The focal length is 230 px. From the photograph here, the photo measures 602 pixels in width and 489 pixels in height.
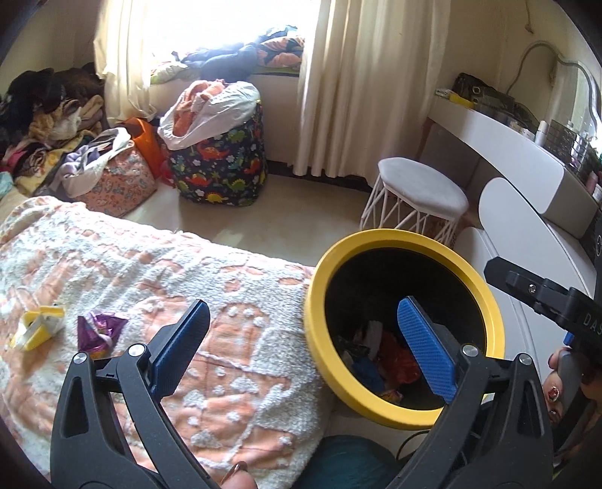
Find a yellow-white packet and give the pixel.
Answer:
(36,329)

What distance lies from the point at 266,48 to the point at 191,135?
69.5 centimetres

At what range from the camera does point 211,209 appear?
1153mm

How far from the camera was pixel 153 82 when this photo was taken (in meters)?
1.055

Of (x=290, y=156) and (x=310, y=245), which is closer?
(x=310, y=245)

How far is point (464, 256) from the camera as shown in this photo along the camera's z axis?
64.3 centimetres

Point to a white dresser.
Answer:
[527,211]

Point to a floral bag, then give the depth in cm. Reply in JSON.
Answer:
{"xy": [117, 177], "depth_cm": 91.0}

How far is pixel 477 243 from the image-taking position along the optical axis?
57.9 centimetres

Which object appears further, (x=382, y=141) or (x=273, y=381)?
(x=382, y=141)

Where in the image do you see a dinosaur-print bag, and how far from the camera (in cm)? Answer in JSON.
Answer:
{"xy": [222, 166], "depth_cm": 97.8}

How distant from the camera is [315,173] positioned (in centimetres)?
124.8

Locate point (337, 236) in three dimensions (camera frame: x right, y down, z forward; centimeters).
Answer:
(18.0, -1.8, 111.8)

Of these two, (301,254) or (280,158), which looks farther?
(280,158)

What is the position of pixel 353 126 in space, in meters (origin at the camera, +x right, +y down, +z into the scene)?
(0.278, -0.590, 1.086)

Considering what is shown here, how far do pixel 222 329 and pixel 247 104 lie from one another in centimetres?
97.5

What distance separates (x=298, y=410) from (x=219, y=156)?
994 millimetres

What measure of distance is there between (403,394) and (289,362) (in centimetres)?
27.9

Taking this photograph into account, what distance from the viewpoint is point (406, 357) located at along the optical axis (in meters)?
0.349

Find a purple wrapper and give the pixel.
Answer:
(100, 331)

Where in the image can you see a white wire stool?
(421,196)

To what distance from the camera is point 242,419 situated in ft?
0.499

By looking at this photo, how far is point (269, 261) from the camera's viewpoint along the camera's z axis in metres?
0.309
